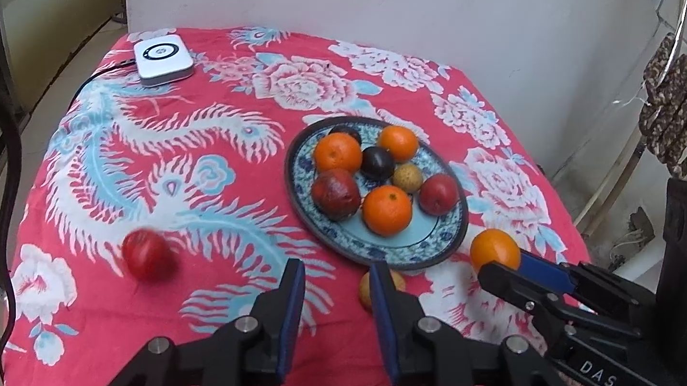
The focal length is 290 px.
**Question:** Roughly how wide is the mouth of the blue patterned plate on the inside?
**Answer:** approximately 5.4 inches

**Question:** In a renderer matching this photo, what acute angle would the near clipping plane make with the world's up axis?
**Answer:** approximately 48°

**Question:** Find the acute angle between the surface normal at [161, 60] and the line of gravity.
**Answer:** approximately 3°

